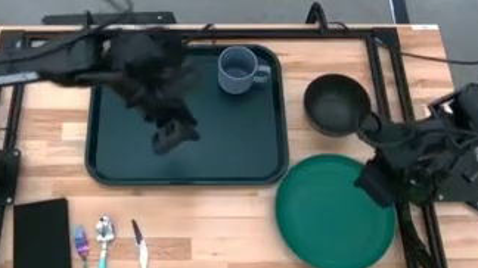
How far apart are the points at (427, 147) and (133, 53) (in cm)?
42.5
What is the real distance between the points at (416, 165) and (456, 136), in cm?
10.3
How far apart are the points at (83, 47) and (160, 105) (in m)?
0.157
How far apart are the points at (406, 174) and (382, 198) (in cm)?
7.1
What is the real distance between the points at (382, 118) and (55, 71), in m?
0.526
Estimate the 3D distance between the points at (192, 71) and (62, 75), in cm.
19.1
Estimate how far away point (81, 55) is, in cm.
62.8
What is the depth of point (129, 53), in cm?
65.2
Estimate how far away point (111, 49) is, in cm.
66.1
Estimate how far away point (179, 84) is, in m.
0.709
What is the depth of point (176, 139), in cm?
68.6
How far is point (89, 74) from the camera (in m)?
0.629
